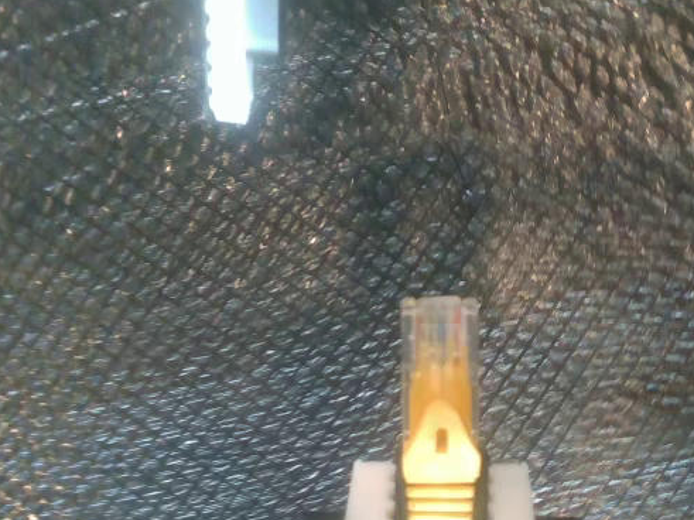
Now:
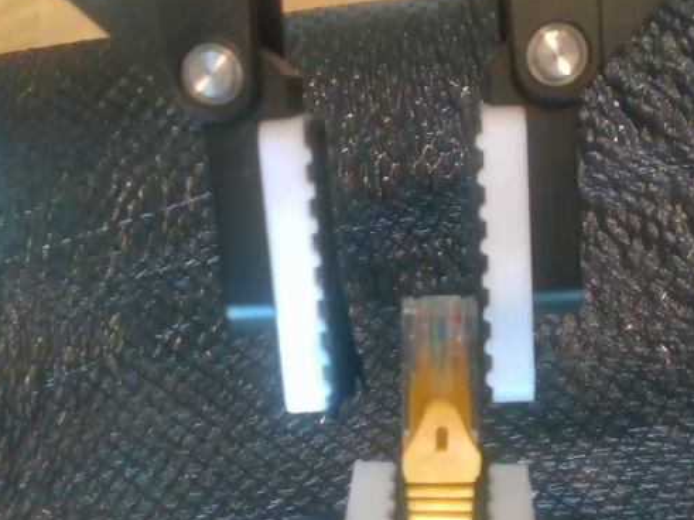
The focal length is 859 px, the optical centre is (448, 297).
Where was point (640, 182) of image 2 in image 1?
[592, 18]
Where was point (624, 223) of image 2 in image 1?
[572, 68]
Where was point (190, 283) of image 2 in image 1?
[87, 130]
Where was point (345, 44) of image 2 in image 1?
out of view
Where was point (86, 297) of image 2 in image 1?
out of view
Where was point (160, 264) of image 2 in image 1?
[52, 108]
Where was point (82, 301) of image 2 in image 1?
out of view
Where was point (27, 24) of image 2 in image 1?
out of view
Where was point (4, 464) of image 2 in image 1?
out of view
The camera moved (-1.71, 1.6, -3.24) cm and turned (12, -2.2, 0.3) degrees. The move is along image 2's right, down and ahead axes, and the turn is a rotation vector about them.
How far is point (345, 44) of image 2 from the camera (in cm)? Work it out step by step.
Match in image 1: out of view, so can't triangulate
Depth by eye ≈ 47.0 cm
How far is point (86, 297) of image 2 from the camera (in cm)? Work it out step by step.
Match in image 1: out of view, so can't triangulate
Depth by eye ≈ 44.6 cm
